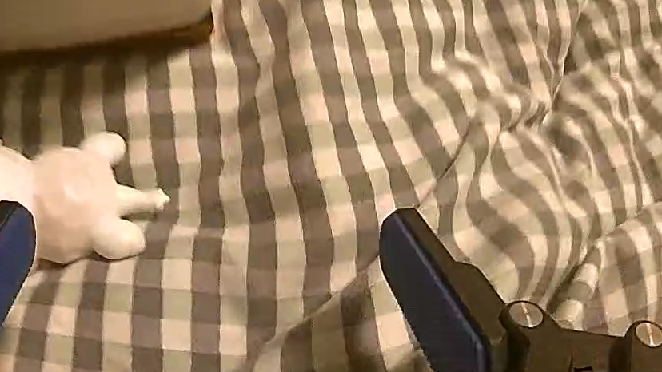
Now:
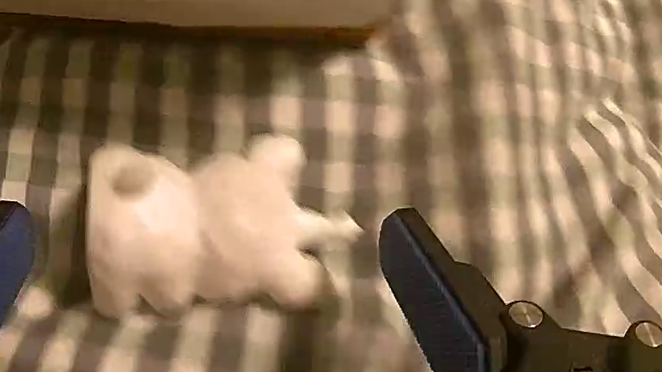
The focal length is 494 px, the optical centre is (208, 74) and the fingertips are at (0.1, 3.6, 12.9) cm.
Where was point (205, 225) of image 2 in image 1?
[39, 194]
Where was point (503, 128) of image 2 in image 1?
[321, 84]
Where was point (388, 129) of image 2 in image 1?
[227, 105]
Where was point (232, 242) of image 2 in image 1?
[61, 208]
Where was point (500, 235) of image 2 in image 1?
[326, 174]
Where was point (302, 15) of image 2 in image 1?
[136, 21]
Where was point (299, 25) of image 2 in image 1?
[140, 30]
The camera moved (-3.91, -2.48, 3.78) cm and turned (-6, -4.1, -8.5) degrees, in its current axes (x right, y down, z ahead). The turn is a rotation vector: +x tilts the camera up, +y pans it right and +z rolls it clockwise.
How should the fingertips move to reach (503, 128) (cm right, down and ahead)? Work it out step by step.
Same point in image 1: (321, 84)
Lens distortion: too large to triangulate
Depth by eye ≈ 13.6 cm
Right of the camera ≈ 9.3 cm
Down from the camera ≈ 1.7 cm
From the fingertips = (right, down, depth) − fingertips = (9.3, 1.7, 13.6) − (0.1, 3.6, 12.9) = (9.2, -1.9, 0.7) cm
Between the fingers? no
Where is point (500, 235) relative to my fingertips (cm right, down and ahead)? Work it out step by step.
Same point in image 1: (326, 174)
Lens distortion: too large to triangulate
Depth by eye ≈ 12.2 cm
Right of the camera ≈ 8.6 cm
Down from the camera ≈ 4.8 cm
From the fingertips = (right, down, depth) − fingertips = (8.6, 4.8, 12.2) − (0.1, 3.6, 12.9) = (8.5, 1.2, -0.7) cm
Between the fingers? no
